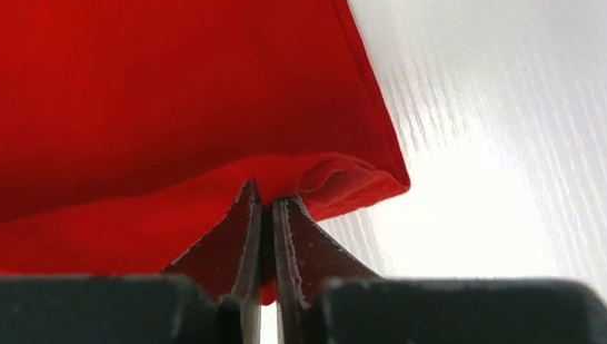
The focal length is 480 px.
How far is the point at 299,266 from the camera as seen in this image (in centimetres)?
8.2

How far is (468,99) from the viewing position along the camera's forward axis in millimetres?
218

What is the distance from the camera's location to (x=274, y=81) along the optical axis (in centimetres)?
22.3

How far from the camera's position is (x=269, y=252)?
0.365ft

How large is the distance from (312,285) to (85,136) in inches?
7.83

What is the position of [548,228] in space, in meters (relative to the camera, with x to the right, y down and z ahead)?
(0.111, 0.025, 0.227)

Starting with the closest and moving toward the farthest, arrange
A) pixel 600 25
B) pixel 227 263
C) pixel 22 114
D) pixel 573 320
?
pixel 573 320
pixel 227 263
pixel 600 25
pixel 22 114

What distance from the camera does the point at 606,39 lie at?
207 millimetres

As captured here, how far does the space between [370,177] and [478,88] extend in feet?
0.204

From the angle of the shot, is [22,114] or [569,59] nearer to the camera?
[569,59]

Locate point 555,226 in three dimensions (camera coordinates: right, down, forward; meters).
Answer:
(0.114, 0.024, 0.227)

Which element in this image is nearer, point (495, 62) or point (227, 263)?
point (227, 263)

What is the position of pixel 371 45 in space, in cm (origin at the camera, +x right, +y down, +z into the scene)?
(3.1, -5.8, 21.6)

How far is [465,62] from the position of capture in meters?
0.215

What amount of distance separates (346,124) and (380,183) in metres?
0.032

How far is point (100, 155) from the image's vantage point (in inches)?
9.25

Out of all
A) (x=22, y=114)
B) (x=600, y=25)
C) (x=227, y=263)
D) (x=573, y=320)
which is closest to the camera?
(x=573, y=320)

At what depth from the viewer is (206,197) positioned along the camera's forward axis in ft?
0.760

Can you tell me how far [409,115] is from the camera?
0.222m

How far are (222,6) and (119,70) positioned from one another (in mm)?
60

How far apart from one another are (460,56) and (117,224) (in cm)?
18.2

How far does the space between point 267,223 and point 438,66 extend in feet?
0.454

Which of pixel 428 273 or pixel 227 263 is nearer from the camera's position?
pixel 227 263
